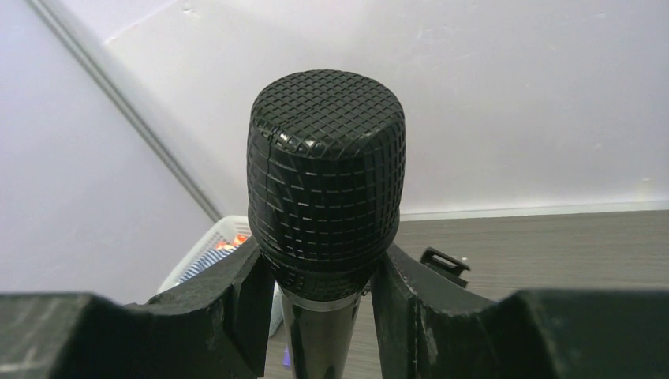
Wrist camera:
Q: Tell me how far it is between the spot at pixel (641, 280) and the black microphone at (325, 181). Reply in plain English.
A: That's roughly 62.4 centimeters.
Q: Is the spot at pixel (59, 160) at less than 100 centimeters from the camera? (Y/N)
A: Y
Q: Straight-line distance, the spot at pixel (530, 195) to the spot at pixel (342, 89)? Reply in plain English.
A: 70.0 centimeters or so.
